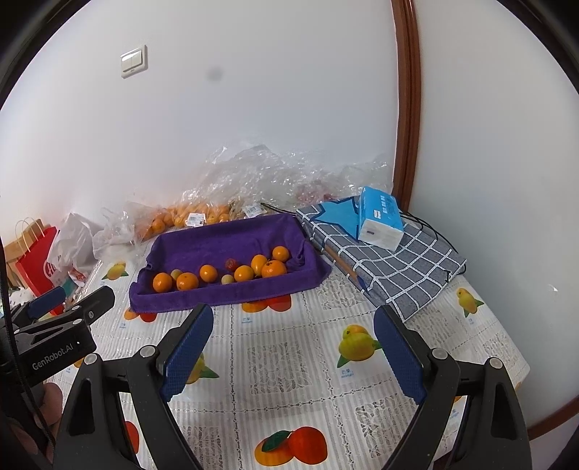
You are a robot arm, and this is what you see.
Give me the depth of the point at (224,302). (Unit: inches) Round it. 14 inches.
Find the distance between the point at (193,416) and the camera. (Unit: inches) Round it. 8 inches.
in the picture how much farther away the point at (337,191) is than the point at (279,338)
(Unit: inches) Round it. 12 inches.
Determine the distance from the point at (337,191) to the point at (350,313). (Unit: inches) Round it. 15 inches.
